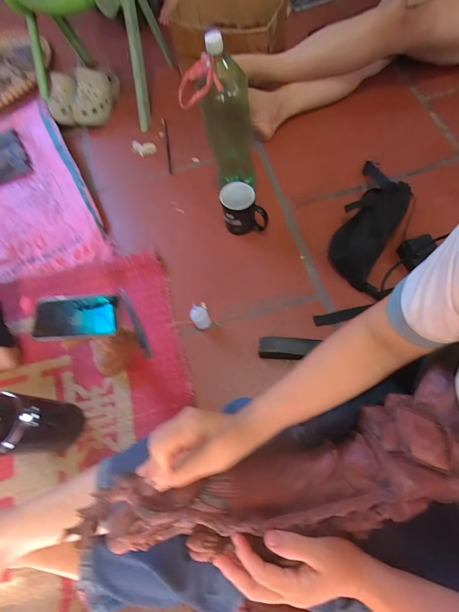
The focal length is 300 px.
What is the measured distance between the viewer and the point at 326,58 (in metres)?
0.848

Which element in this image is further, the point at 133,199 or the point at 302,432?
the point at 133,199

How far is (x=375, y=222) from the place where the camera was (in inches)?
27.23

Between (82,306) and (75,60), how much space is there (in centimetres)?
108.3

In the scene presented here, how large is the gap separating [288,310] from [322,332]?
0.091m

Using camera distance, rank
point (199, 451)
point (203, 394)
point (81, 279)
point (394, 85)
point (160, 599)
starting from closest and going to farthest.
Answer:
point (199, 451), point (160, 599), point (203, 394), point (81, 279), point (394, 85)

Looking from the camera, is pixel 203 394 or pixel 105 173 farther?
pixel 105 173

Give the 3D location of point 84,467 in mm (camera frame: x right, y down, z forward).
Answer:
(-284, 322, 577)

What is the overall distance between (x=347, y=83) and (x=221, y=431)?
1.027 meters

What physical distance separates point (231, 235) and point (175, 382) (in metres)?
0.390

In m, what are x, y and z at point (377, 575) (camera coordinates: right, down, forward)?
(0.151, 0.275, 0.275)

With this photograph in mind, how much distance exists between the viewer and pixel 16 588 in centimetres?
50.8

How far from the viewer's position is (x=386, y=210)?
69.9cm

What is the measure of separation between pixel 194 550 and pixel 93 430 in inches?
15.02

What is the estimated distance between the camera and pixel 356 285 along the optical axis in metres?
0.657

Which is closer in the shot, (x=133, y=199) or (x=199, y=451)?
(x=199, y=451)

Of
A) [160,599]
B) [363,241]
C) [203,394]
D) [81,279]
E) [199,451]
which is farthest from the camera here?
[81,279]

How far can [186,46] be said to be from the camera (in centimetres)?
91.9

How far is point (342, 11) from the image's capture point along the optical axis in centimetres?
122.3

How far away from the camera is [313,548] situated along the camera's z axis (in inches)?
10.85

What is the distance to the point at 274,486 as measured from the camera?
12.94 inches

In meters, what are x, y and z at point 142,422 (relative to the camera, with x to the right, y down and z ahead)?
(-0.176, 0.244, 0.600)

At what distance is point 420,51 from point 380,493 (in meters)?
1.089
